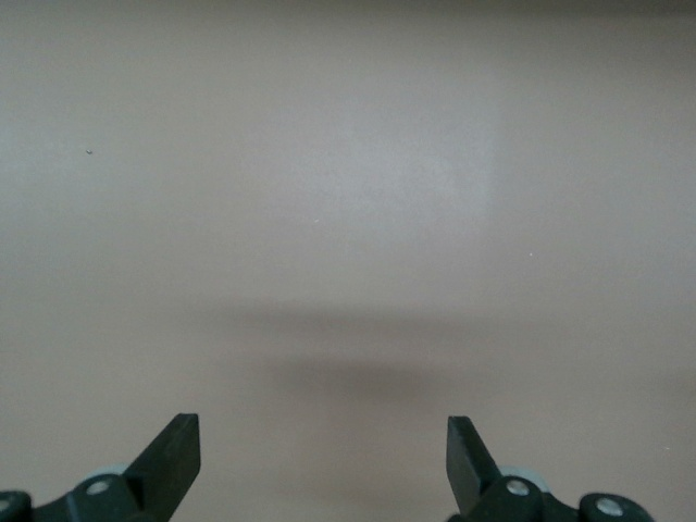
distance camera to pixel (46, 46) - 0.543 meters
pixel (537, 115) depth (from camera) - 0.518 meters
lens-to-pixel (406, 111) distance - 0.526 meters
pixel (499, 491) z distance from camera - 0.104 meters
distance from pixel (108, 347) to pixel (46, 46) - 0.402 meters
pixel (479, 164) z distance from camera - 0.527 meters
